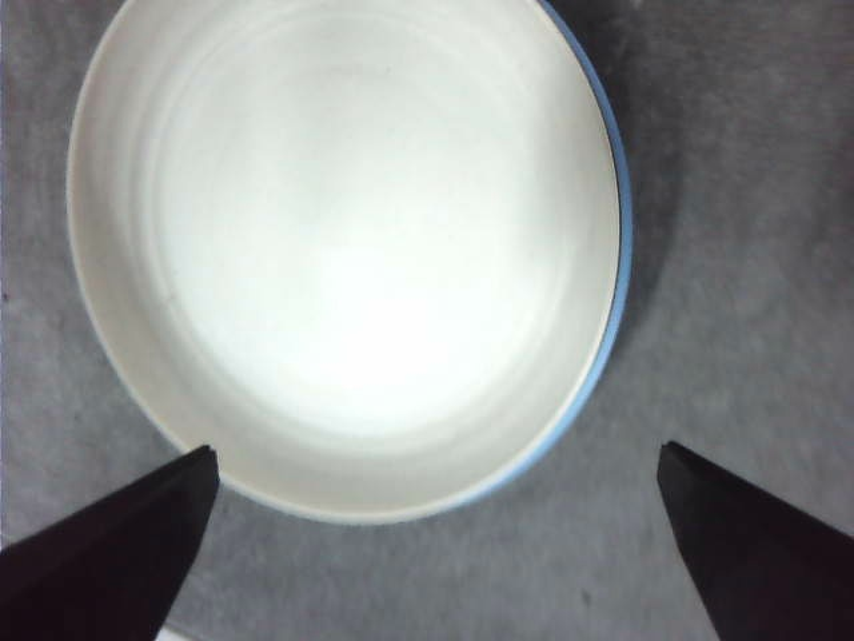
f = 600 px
> how far forward along the tool axis is the blue plate at (614, 255) relative to the finger tips
Around 72mm to go.
> Is the blue plate at (614, 255) on the gripper's line, within 45mm?
No.
> Depth reading at the white plate at (340, 255)?
Around 237mm.
> How far do you have to raise or lower the gripper, in its own frame, to point straight at the white plate at (340, 255)?
Target offset 10mm up.
> Need the left-right offset of the white plate at (340, 255) wrt the fingertips.
39mm left, roughly.
